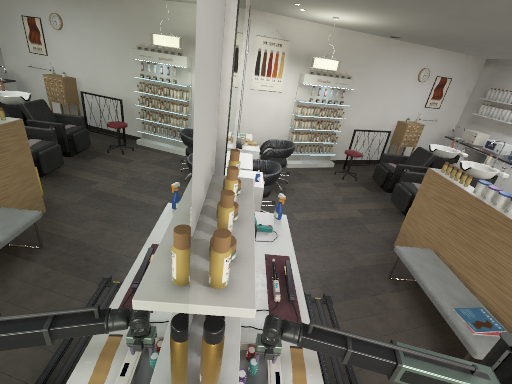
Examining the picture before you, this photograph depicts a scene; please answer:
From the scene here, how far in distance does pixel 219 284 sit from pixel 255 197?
233.9 cm

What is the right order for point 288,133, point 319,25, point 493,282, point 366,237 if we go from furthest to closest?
point 288,133 → point 319,25 → point 366,237 → point 493,282

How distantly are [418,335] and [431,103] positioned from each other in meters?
6.113

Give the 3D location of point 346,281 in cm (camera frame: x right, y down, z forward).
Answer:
(98.4, 97.3, 293.5)

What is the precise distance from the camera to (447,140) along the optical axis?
6823 millimetres

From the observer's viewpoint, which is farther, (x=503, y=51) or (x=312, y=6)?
(x=503, y=51)

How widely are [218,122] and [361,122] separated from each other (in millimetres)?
5899

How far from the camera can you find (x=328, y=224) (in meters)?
3.948

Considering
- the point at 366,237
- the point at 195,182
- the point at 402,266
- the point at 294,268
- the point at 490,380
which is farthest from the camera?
the point at 366,237

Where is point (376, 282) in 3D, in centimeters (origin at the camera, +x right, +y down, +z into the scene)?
(133.2, 100.0, 298.2)

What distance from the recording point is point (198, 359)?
766mm

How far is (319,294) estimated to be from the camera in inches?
107.02

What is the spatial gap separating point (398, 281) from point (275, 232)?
188.9 centimetres

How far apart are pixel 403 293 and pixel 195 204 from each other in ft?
9.820

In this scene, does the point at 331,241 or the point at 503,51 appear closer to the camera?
the point at 331,241

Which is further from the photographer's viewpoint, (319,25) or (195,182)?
(319,25)

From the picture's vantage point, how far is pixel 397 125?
650.5 cm

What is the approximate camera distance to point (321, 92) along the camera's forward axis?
5.456 m

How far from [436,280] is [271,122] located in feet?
12.828

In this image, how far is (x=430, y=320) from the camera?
2605 mm

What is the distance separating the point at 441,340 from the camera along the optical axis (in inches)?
95.23

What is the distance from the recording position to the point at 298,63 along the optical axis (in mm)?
5042

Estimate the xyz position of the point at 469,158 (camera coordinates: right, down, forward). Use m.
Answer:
(5.082, -0.797, 6.424)
